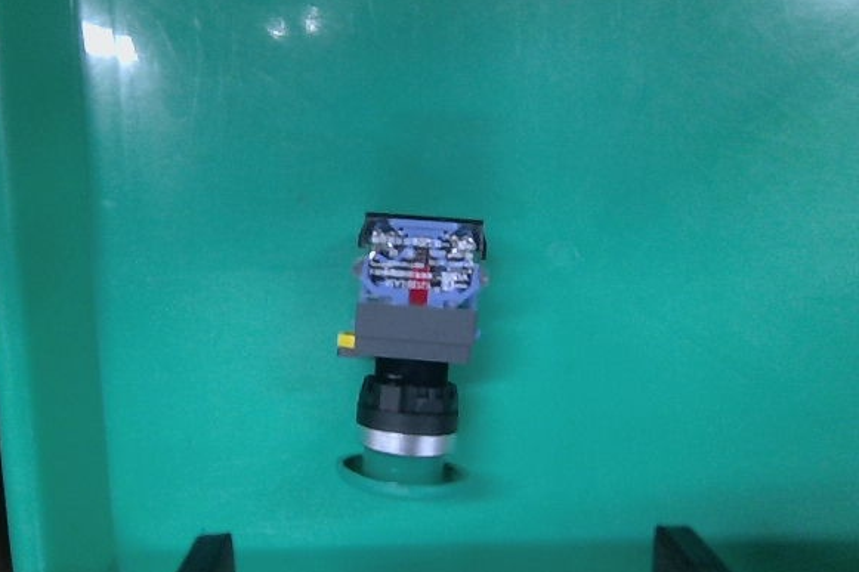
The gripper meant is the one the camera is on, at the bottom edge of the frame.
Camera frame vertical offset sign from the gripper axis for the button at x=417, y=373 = Up
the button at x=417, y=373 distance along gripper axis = 31 mm
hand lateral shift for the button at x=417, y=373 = Left: 4 mm
